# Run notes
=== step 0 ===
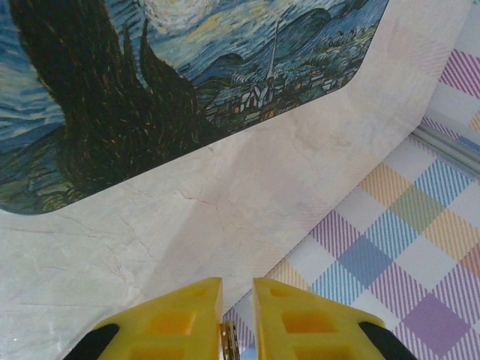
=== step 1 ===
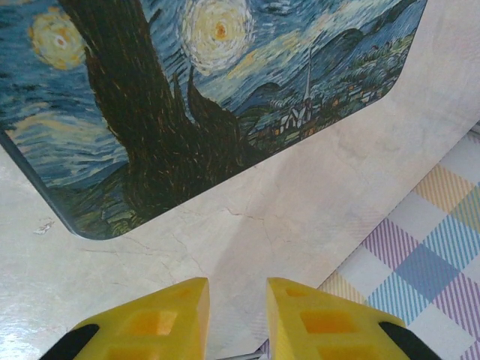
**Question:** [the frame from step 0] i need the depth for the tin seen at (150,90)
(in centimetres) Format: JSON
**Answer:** {"result_cm": 8.7}

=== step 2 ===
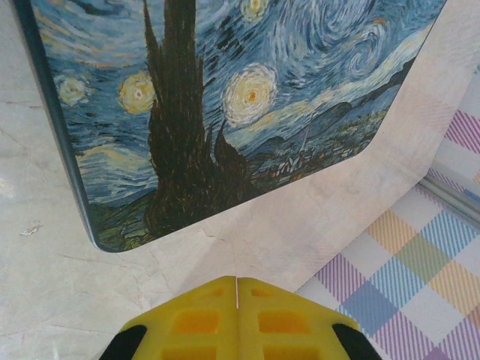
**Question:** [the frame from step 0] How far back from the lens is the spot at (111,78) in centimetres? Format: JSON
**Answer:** {"result_cm": 7.7}

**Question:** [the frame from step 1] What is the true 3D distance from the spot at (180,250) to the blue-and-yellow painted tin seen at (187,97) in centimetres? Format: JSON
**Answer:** {"result_cm": 19.9}

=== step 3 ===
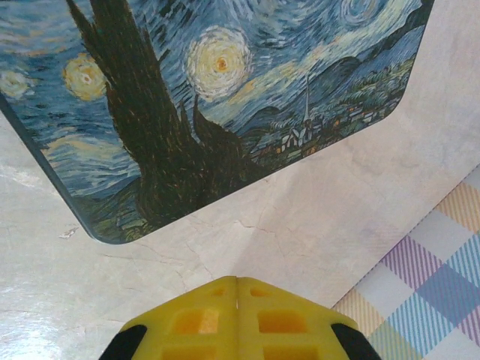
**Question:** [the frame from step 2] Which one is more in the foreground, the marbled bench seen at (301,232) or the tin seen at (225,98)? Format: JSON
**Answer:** {"result": "tin"}

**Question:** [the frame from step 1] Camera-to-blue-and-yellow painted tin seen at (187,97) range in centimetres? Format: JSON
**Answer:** {"result_cm": 8.9}

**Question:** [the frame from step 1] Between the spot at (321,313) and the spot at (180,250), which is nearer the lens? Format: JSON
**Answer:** {"result": "spot at (321,313)"}

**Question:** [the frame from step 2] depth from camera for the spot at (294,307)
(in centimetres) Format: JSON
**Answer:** {"result_cm": 7.0}

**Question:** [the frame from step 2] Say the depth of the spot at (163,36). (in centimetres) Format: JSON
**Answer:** {"result_cm": 7.3}

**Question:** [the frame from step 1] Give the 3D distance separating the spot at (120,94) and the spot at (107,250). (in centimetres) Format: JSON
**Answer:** {"result_cm": 16.5}

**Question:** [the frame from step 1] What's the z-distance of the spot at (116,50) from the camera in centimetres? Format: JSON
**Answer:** {"result_cm": 7.0}

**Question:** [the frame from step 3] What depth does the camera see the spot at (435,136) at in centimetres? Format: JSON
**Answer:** {"result_cm": 40.9}

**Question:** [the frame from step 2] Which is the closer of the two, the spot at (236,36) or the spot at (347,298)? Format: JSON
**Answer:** {"result": "spot at (236,36)"}

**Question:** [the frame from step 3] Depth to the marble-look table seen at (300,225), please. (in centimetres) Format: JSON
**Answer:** {"result_cm": 34.8}

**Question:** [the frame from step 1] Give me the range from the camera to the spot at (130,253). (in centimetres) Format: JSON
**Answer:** {"result_cm": 22.9}

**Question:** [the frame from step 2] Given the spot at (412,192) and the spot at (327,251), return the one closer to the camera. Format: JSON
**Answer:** {"result": "spot at (327,251)"}

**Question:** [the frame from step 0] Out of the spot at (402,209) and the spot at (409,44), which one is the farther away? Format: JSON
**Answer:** {"result": "spot at (402,209)"}

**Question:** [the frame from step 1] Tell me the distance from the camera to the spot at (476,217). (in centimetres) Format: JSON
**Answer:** {"result_cm": 62.4}

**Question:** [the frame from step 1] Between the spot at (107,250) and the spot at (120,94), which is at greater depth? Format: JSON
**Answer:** {"result": "spot at (107,250)"}

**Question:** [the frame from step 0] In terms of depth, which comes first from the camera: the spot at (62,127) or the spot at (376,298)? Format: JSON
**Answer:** {"result": "spot at (62,127)"}

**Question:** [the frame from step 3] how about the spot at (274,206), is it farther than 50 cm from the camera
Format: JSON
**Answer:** {"result": false}

